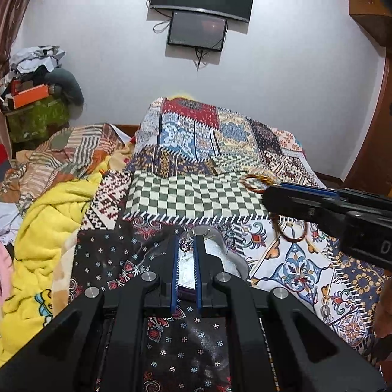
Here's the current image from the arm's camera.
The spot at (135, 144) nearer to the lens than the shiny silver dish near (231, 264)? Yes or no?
No.
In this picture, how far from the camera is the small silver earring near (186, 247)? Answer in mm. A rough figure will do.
225 mm.
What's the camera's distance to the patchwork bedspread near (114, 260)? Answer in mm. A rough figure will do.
219 mm.
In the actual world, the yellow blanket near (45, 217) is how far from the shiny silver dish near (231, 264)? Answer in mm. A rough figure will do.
339 mm.
